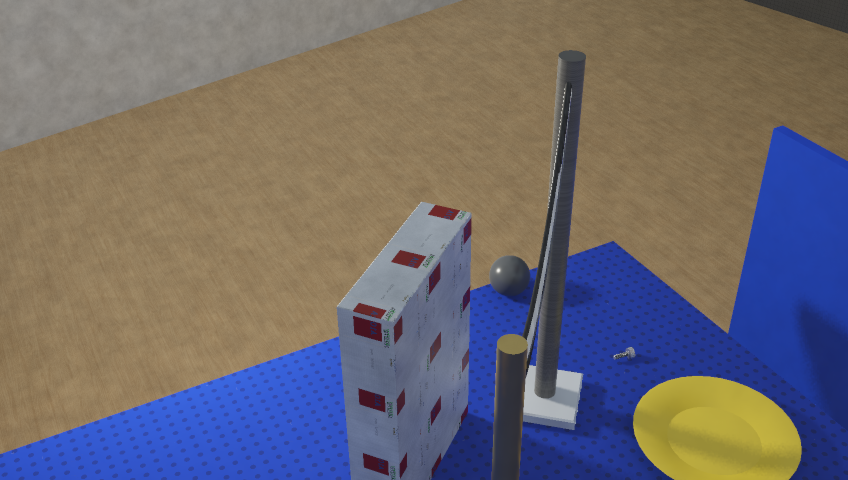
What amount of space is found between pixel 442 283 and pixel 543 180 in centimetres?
243.2

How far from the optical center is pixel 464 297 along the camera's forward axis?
3.344ft

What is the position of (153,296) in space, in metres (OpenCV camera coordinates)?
(-0.799, 0.167, 2.817)

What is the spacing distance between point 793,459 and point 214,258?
7.212 ft

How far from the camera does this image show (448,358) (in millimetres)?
1014

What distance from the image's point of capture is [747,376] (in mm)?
1184

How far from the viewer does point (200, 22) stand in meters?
3.847

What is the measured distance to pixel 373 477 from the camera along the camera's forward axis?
3.173 ft

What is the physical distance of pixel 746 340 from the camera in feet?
5.565

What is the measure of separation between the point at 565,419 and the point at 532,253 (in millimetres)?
1877

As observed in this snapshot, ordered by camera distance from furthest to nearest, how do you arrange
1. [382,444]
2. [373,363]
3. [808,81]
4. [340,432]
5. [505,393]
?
[808,81], [340,432], [382,444], [373,363], [505,393]

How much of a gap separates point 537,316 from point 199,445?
0.463 meters

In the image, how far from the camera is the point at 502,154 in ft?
11.408

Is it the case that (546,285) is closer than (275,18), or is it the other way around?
(546,285)

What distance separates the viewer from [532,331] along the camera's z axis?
0.841 meters

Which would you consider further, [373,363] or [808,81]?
[808,81]

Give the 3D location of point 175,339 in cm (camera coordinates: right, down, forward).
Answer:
(-69.2, 27.7, 265.6)
